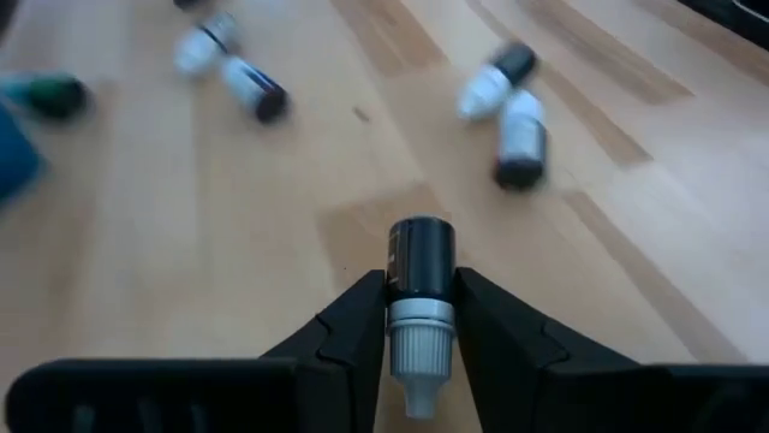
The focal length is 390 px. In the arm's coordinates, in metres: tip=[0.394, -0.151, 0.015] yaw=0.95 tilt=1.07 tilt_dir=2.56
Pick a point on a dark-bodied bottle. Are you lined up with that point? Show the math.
Dark-bodied bottle: pixel (422, 259)
Where the gripper would land if lowered vertically: (423, 288)
Gap right in the picture ≈ 0.000 m
Gap up in the picture ≈ 0.000 m
Picture right, in the arm's axes = (cos(yaw), sin(yaw)) = (cos(0.95), sin(0.95)) = (0.582, 0.813)
Picture up, in the arm's axes = (-sin(yaw), cos(yaw)) = (-0.813, 0.582)
Move = gap right * picture right + gap up * picture up = 0.000 * (0.582, 0.813) + 0.000 * (-0.813, 0.582) = (0.000, 0.000) m
Target = tip + move = (0.394, -0.151) + (0.000, 0.000) = (0.394, -0.151) m
Length of the move = sqrt(0.000^2 + 0.000^2) = 0.000 m
Lined up (within 0.02 m)? 0.000 < 0.02, so yes
